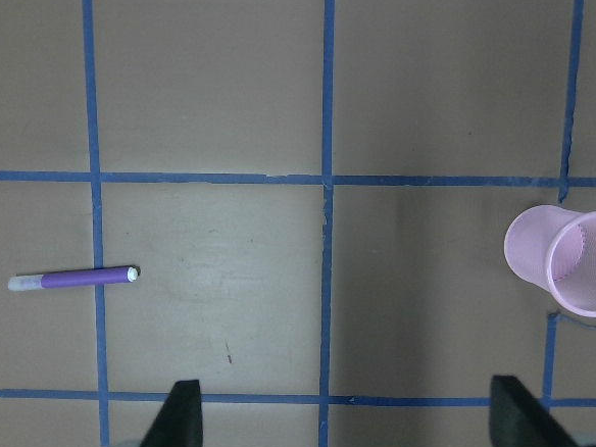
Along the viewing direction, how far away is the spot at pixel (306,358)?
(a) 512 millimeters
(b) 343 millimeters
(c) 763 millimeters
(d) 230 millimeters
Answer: (a)
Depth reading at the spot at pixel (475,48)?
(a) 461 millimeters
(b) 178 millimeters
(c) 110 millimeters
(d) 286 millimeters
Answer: (a)
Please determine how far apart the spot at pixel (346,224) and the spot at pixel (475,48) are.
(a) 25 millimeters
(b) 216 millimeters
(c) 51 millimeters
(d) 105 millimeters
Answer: (b)
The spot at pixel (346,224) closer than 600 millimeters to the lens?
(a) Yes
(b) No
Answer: (a)
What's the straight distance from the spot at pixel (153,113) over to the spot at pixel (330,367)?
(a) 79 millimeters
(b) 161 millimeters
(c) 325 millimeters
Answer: (c)
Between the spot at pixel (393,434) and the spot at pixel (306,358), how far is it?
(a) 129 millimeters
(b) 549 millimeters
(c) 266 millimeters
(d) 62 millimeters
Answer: (a)
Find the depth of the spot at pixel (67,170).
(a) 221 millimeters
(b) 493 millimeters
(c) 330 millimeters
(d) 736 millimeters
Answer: (b)
